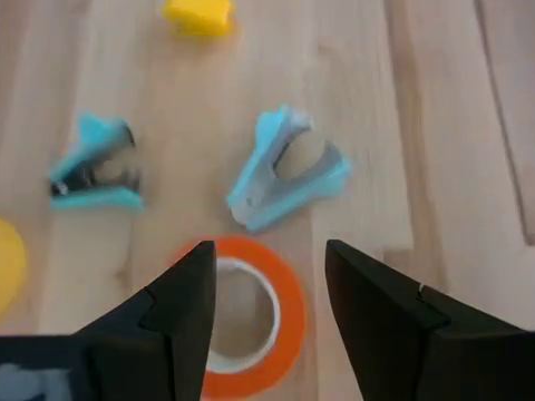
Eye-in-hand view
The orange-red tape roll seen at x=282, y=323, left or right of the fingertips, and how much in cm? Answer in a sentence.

The sideways correction needed to align the end effector with the orange-red tape roll seen at x=282, y=323 is 0.5 cm to the right.

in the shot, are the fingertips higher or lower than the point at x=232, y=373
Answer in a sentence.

In the shot, the fingertips appear higher than the point at x=232, y=373.

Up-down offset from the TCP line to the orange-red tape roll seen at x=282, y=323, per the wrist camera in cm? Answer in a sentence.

In the wrist camera image, the vertical offset of the orange-red tape roll seen at x=282, y=323 from the gripper's pointing line is 4.4 cm down.

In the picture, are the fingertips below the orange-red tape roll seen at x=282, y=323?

No.

